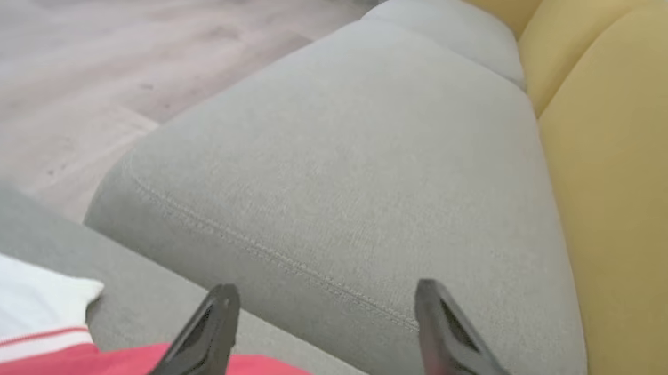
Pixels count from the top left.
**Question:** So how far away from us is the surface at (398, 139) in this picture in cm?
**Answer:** 63.6 cm

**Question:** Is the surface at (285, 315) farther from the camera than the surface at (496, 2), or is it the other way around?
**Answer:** the surface at (496, 2)

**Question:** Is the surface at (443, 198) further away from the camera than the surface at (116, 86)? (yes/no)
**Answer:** no

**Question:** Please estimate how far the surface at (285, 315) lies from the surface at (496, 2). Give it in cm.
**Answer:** 237.3 cm

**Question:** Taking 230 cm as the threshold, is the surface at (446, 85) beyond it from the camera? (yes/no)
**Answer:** no

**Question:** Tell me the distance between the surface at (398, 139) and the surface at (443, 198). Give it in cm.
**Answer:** 12.7 cm

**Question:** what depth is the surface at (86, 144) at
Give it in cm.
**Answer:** 98.6 cm

